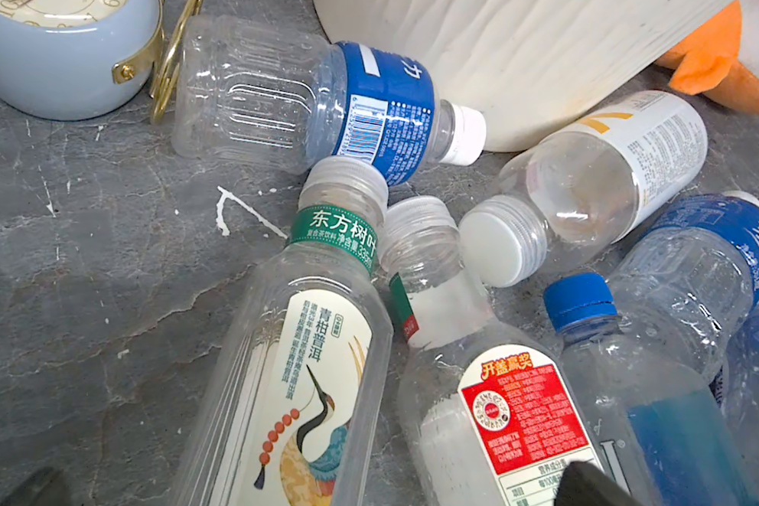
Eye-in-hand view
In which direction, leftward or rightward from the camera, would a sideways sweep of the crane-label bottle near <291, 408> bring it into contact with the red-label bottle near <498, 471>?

Rightward.

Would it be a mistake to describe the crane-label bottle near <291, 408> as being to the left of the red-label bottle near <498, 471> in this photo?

No.

